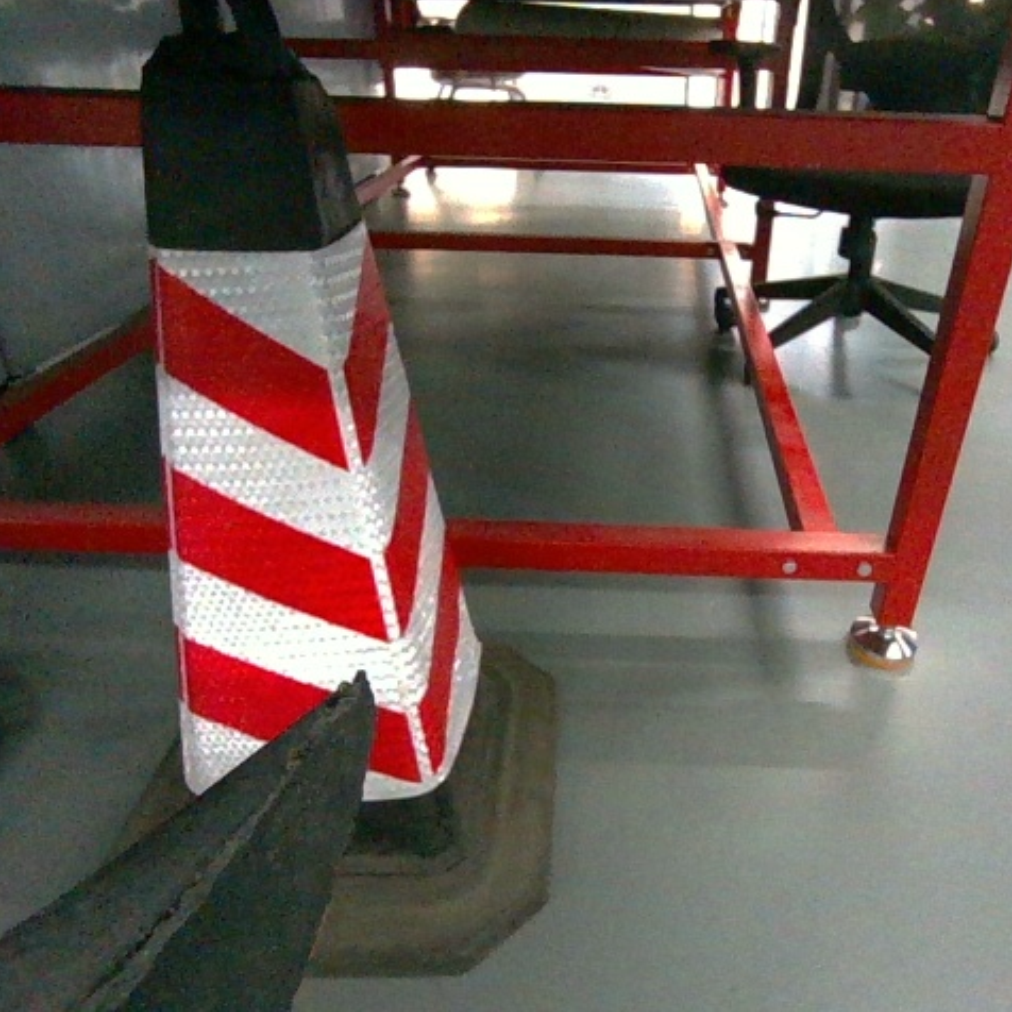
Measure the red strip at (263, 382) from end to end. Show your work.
Real span ≈ 12.1 cm
Edges: (157, 316), (339, 430)
Span in pixels = √((339 − 157)² + (430 − 316)²) = 215 px
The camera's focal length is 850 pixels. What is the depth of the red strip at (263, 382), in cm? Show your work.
Depth = focal length × real span / span in pixels = 850 × 12.1 / 215 = 47.8 cm
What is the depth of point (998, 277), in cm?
72.3
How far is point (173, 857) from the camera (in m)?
0.072
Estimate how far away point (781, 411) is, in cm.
117.4
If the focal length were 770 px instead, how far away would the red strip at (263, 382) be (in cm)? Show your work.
Depth = focal length × real span / span in pixels = 770 × 12.1 / 215 = 43.3 cm
